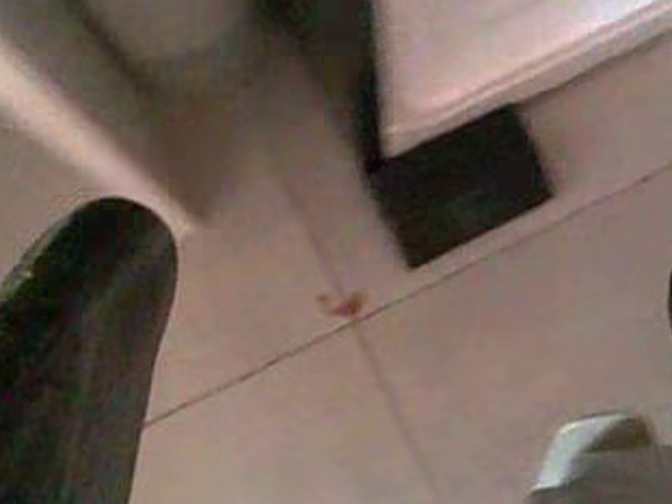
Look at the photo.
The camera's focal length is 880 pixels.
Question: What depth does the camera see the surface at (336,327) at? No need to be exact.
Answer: 62 centimetres.

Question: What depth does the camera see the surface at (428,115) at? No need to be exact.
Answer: 52 centimetres.

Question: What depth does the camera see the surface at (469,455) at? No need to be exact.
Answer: 59 centimetres.

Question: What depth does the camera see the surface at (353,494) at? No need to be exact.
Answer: 60 centimetres.

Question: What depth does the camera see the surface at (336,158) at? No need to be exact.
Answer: 64 centimetres.

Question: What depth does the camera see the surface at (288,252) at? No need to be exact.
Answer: 63 centimetres.

